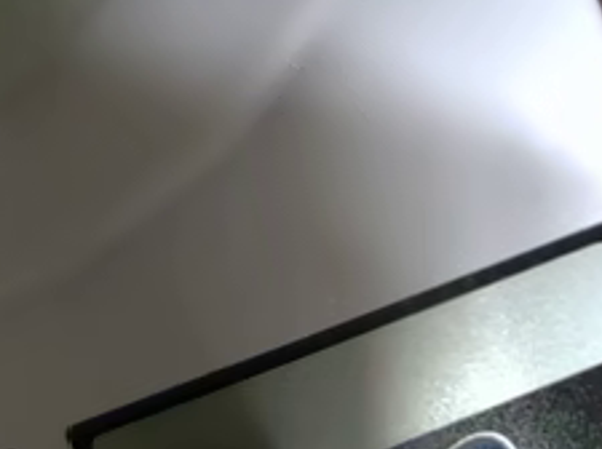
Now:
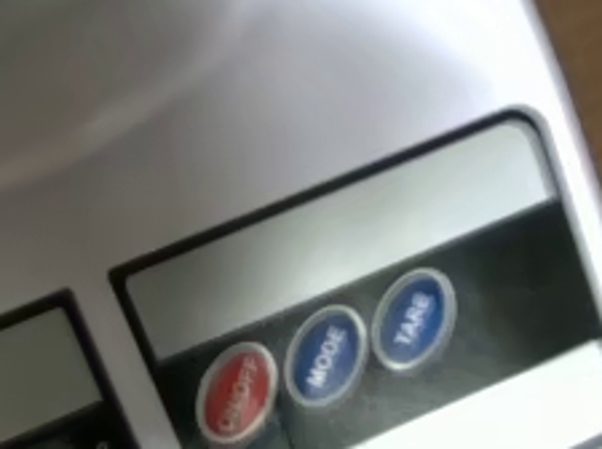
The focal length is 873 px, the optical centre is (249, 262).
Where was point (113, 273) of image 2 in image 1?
[76, 433]
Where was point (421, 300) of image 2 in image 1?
out of view
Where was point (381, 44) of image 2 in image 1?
[441, 138]
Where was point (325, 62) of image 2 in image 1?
[367, 161]
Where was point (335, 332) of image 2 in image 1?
out of view
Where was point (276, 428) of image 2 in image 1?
out of view
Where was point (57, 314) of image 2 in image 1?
out of view
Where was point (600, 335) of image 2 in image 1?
out of view
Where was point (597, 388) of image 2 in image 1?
out of view
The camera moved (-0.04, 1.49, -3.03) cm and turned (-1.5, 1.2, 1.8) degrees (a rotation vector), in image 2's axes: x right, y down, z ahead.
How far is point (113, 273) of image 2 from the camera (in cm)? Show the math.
In image 1: (76, 433)
Lens distortion: small
Without the rotation = (76, 433) rotated by (1.5, -1.2, -1.8) degrees = (63, 416)
Shift in y = 416 − 273 = 143 px
Pixels from centre = 416 − 262 = 154 px
Depth = (focal length × move down − pixels from centre × move ahead) ÷ shift = (873 × 1.49 − 154 × (-3.03)) ÷ 143 = (1300.77 − (-466.62)) ÷ 143 = 1767.39 ÷ 143 = 12.4 cm
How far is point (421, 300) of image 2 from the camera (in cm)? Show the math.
In image 1: out of view, so can't triangulate
Estimated depth ≈ 13.0 cm
